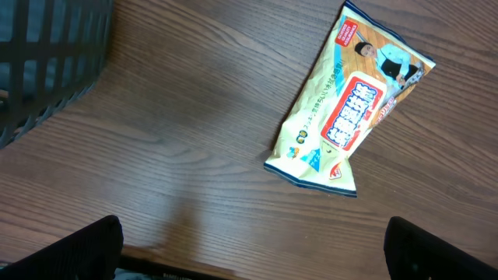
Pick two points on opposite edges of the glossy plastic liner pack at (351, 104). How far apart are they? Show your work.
Physical size ≈ 22.6 cm
Edges: (308, 188), (391, 31)
Size in pixels = sqrt((391 - 308)^2 + (188 - 31)^2) = 178 px
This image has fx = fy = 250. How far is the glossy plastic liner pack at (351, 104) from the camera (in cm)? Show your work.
Distance from the camera = focal length * physical size / size in pixels = 250 * 22.6 / 178 = 31.7 cm
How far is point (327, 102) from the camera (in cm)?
31.5
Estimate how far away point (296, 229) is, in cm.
41.0
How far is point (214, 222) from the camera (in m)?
0.386
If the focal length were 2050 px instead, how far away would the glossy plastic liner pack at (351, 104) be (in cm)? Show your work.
Distance from the camera = focal length * physical size / size in pixels = 2050 * 22.6 / 178 = 260.3 cm
